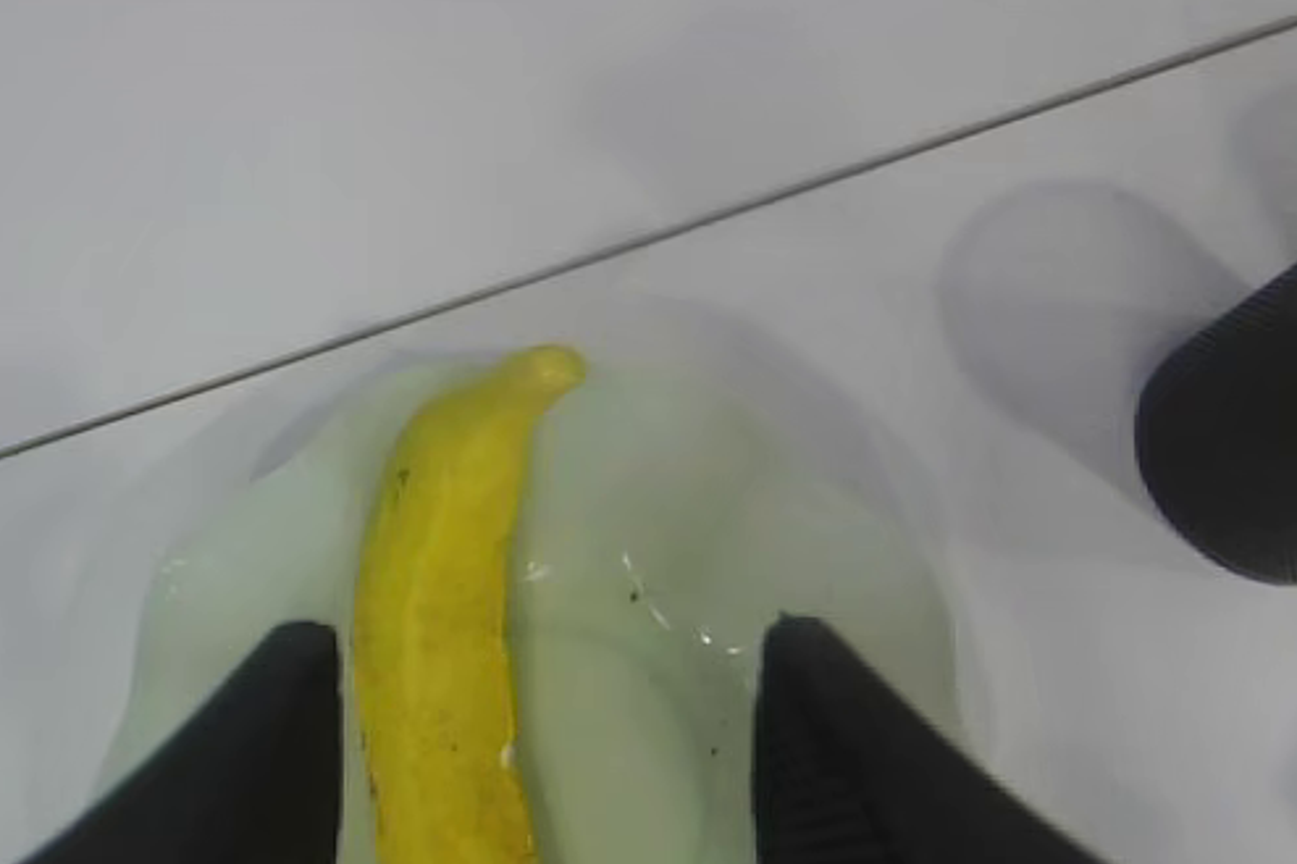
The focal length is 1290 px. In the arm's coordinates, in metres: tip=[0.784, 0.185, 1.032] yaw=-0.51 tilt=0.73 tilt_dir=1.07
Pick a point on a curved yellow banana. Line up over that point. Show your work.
Curved yellow banana: pixel (431, 665)
Going straight down, the gripper lands at: (540, 808)
Gap right in the picture ≈ -0.027 m
Gap up in the picture ≈ 0.032 m
Picture right, in the arm's axes = (cos(yaw), sin(yaw)) = (cos(-0.51), sin(-0.51)) = (0.873, -0.488)
Picture up, in the arm's axes = (-sin(yaw), cos(yaw)) = (0.488, 0.873)
Move = gap right * picture right + gap up * picture up = -0.027 * (0.873, -0.488) + 0.032 * (0.488, 0.873) = (-0.008, 0.041) m
Target = tip + move = (0.784, 0.185) + (-0.008, 0.041) = (0.776, 0.226) m
Distance to move = sqrt((-0.008)^2 + 0.041^2) = 0.042 m
Lined up before moving (within 0.02 m)? 0.042 >= 0.02, so no
